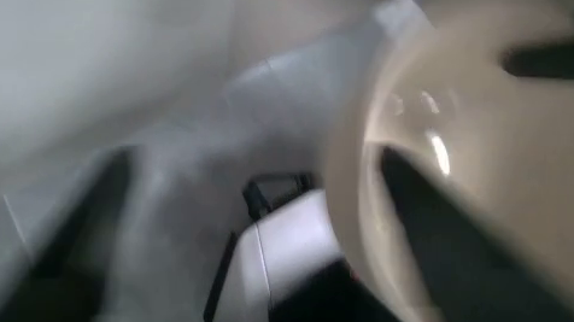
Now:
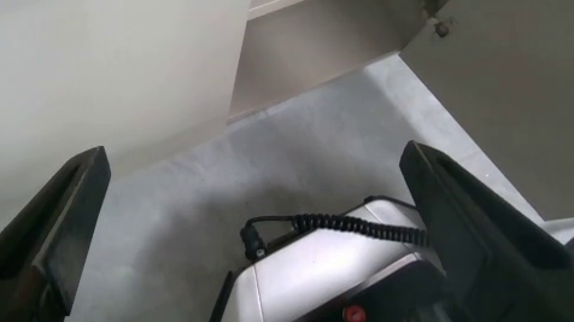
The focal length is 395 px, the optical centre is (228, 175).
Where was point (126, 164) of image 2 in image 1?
[121, 128]
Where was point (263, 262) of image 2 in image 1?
[265, 221]
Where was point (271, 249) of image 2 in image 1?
[274, 207]
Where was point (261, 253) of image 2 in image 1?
[263, 212]
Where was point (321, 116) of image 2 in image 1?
[326, 66]
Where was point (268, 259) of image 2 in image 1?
[270, 219]
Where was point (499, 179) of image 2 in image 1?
hidden
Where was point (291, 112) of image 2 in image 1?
[294, 64]
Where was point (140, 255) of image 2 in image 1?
[144, 217]
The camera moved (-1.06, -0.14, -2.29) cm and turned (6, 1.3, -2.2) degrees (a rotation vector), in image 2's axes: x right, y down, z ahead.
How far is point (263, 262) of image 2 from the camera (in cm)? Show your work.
In image 1: (265, 221)
Lens distortion: small
Without the rotation = (265, 221) rotated by (-6, -1.3, 2.2) degrees = (254, 265)
Disparity in x = 254 − 263 = -9 px, too small to triangulate
Depth by eye ≈ 49.2 cm
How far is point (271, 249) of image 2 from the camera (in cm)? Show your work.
In image 1: (274, 207)
Lens distortion: small
Without the rotation = (274, 207) rotated by (-6, -1.3, 2.2) degrees = (263, 251)
Disparity in x = 263 − 271 = -8 px, too small to triangulate
Depth by eye ≈ 51.2 cm
